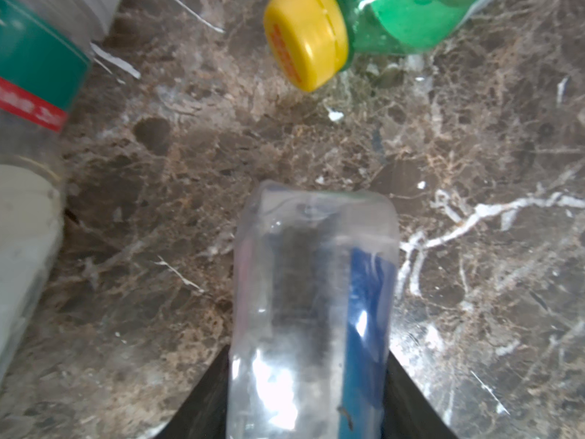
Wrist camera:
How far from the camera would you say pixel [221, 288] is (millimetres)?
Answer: Maybe 119 millimetres.
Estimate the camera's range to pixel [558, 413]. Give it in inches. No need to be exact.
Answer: Approximately 5 inches.
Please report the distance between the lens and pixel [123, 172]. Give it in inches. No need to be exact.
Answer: Depth: 4 inches.
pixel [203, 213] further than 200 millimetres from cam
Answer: Nope.
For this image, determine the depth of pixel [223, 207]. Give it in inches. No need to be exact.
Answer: I'd estimate 5 inches.
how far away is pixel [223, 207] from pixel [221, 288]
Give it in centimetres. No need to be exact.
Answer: roughly 4 centimetres
